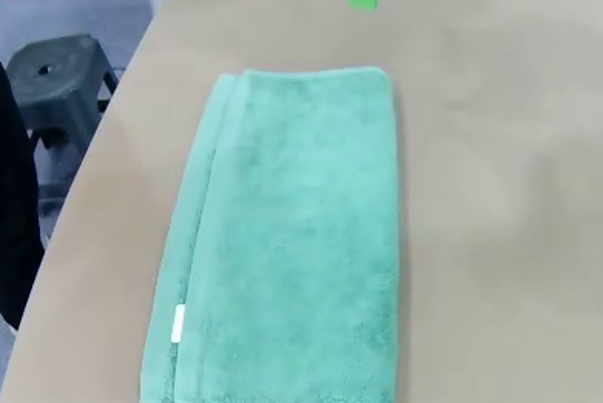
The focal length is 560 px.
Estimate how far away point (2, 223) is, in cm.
77.8
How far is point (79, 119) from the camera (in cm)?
122.2
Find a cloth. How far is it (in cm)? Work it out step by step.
Position in the image: (279, 269)
Endpoints: (169, 234), (396, 249)
Size in pixels = sqrt((396 - 169)**2 + (249 - 234)**2) = 227 px
True size ~ 18.6 cm
Distance from the camera = focal length * true size / size in pixels = 560 * 18.6 / 227 = 45.9 cm
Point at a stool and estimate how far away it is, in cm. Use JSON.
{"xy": [57, 76], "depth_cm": 120.2}
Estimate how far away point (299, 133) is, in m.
0.502
